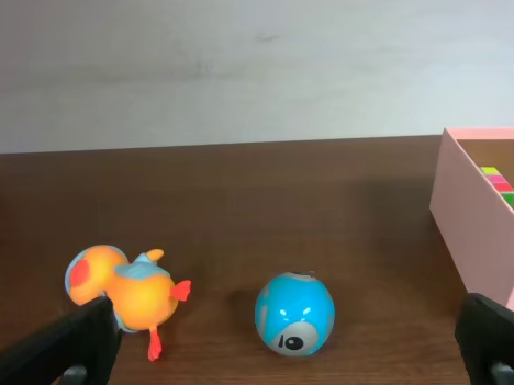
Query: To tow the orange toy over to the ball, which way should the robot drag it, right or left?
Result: right
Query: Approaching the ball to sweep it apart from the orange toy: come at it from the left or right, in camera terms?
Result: left
